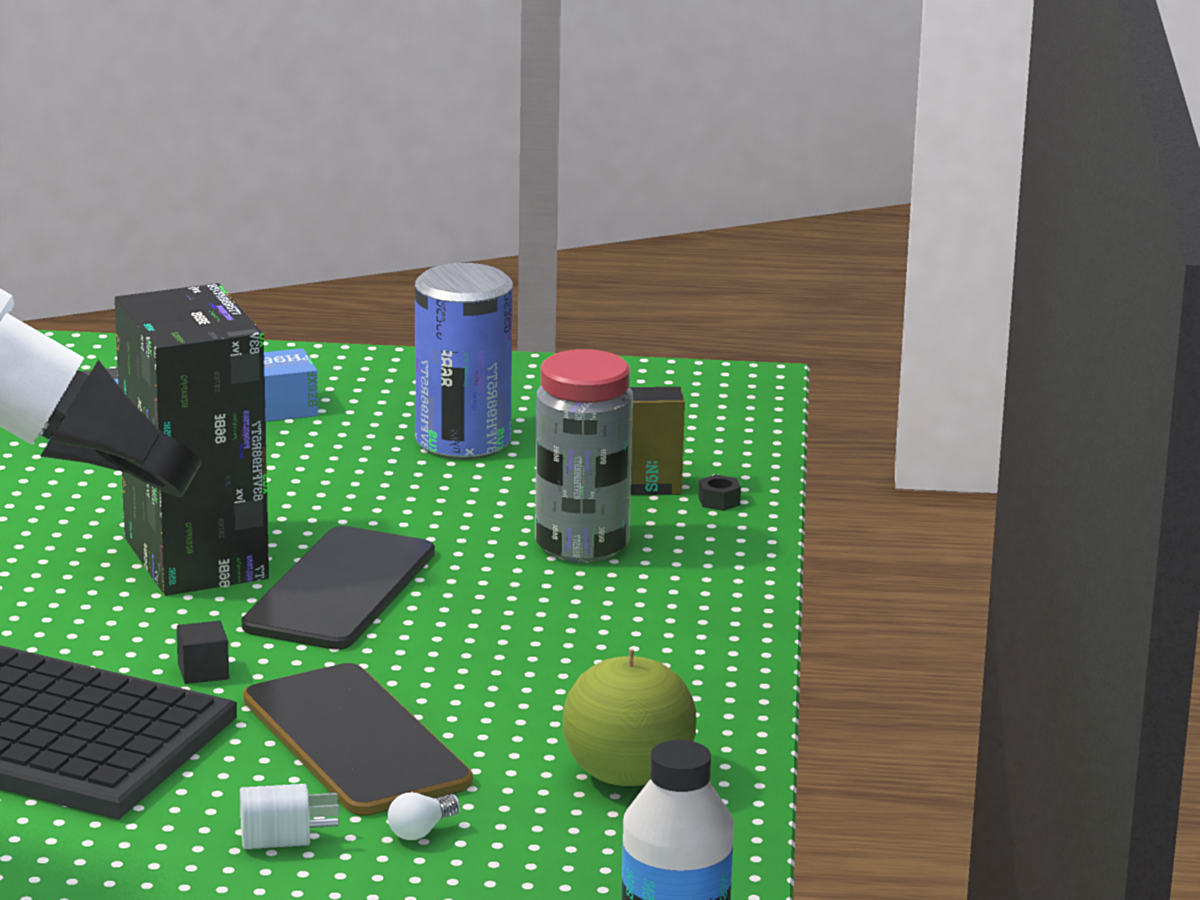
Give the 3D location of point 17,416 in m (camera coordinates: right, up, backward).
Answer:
(-0.277, 0.016, -1.597)

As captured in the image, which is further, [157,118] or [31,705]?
[157,118]

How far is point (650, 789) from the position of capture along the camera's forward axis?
5.486 ft

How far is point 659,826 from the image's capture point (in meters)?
1.66

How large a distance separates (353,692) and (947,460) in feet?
8.13

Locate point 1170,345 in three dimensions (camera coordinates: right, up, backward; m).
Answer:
(0.241, 0.044, -1.416)

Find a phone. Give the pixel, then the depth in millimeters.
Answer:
(356, 737), 1918 millimeters

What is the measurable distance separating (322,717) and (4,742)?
7.18 inches

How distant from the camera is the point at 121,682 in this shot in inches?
76.96

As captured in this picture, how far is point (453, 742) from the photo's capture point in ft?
6.34

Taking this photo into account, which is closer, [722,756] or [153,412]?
[722,756]

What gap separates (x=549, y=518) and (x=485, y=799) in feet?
1.02

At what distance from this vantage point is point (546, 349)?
4.08 meters

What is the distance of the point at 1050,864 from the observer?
1892mm

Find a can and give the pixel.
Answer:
(463, 360)

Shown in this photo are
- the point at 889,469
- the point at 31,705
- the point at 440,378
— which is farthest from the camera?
the point at 889,469

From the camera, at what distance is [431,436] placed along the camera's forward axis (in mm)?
2294

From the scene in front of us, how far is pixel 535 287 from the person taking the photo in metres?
4.04

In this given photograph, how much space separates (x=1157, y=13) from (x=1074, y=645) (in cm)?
34.2
